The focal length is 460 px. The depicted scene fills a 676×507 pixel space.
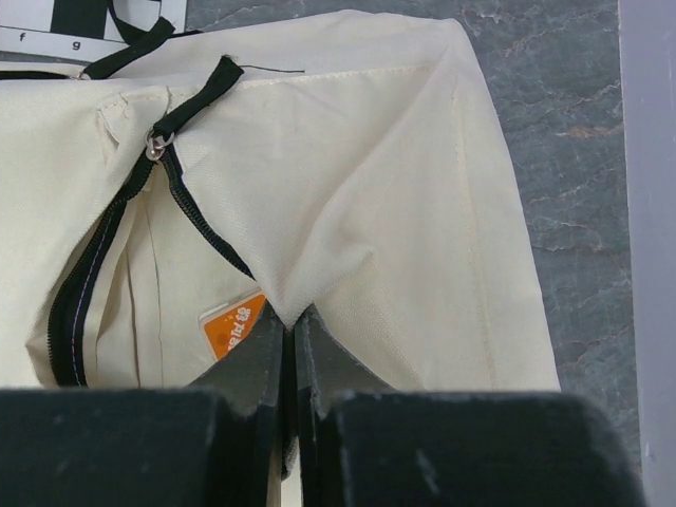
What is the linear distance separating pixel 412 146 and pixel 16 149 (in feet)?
0.61

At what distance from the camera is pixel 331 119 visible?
0.21m

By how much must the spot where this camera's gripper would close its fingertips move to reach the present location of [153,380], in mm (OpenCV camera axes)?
(-79, 48, 78)

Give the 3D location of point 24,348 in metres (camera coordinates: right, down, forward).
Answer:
(-0.149, 0.045, 0.203)

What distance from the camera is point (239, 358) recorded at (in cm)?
9.2

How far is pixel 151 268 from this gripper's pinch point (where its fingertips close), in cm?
11.2

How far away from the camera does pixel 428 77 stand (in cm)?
23.8

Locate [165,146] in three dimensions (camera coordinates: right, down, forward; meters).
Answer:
(-0.071, -0.044, 0.182)

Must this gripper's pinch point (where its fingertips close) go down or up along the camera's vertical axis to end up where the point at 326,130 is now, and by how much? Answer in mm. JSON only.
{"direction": "up", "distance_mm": 74}

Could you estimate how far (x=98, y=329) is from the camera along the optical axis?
0.21 metres

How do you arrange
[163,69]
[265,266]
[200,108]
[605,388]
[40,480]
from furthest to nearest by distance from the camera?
[605,388]
[163,69]
[200,108]
[265,266]
[40,480]

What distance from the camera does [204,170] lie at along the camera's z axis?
16.6 centimetres

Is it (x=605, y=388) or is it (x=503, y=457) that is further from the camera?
(x=605, y=388)

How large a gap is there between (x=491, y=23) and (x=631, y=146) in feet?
0.55

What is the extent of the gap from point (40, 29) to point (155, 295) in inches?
9.10

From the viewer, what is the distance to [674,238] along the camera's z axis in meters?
0.42

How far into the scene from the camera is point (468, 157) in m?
0.24

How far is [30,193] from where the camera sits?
0.20 m

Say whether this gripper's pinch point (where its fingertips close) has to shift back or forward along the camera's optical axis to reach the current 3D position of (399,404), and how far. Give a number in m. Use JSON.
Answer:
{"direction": "back", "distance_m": 0.114}

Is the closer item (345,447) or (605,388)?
(345,447)

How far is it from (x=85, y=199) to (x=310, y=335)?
15.1 centimetres

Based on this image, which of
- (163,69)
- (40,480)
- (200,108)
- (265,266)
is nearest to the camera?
(40,480)

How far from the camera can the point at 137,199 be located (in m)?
0.22

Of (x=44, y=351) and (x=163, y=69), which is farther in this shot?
(x=163, y=69)

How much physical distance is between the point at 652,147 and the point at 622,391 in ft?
0.72

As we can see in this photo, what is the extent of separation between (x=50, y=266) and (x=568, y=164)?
40.1 cm

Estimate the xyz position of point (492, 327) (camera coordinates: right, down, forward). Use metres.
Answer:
(0.076, 0.037, 0.234)
